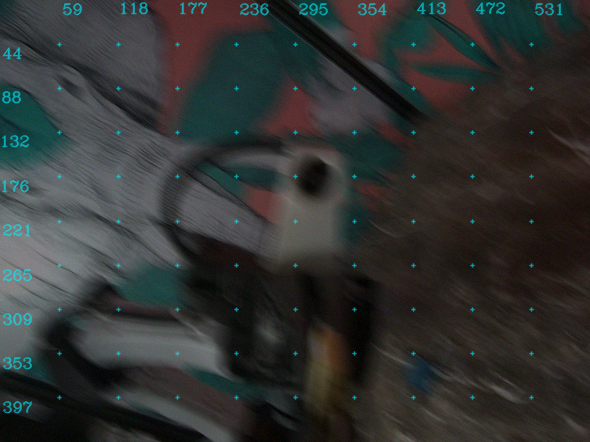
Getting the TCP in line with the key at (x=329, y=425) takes 0 centimetres to the right and 1 centimetre up.
